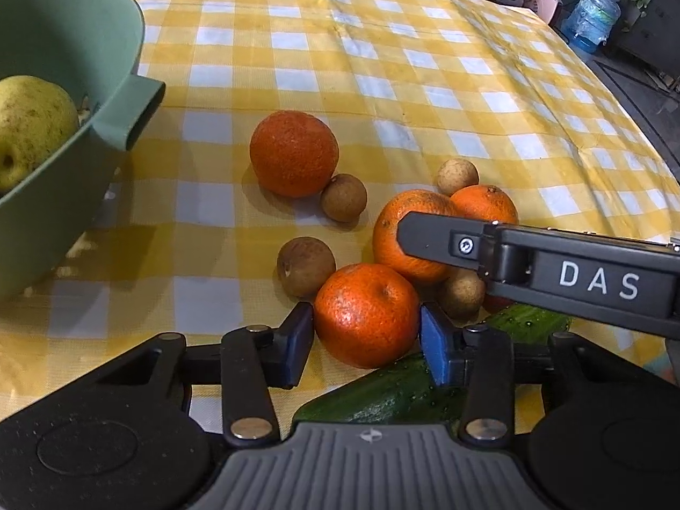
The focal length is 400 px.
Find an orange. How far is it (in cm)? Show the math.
Position in the image: (367, 307)
Edges: (365, 367), (367, 264)
Span in pixels = √((367 − 365)² + (367 − 264)²) = 103 px
Actual span ≈ 3.9 cm
Depth = focal length × actual span ÷ span in pixels = 400 × 3.9 ÷ 103 = 15.1 cm
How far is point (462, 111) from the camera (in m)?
0.322
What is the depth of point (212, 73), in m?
0.252
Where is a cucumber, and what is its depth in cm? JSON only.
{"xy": [399, 392], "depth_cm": 13.4}
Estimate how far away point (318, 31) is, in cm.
32.4
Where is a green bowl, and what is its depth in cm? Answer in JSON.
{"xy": [71, 31], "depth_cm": 16.6}
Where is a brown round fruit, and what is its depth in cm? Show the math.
Position in the image: (307, 261)
Edges: (282, 286), (325, 244)
Span in pixels = √((325 − 282)² + (286 − 244)²) = 60 px
Actual span ≈ 2.7 cm
Depth = focal length × actual span ÷ span in pixels = 400 × 2.7 ÷ 60 = 18.0 cm
